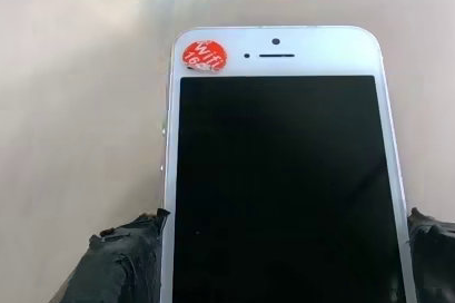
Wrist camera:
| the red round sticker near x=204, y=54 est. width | 0.013 m. |
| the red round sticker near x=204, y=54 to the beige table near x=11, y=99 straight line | 0.063 m. |
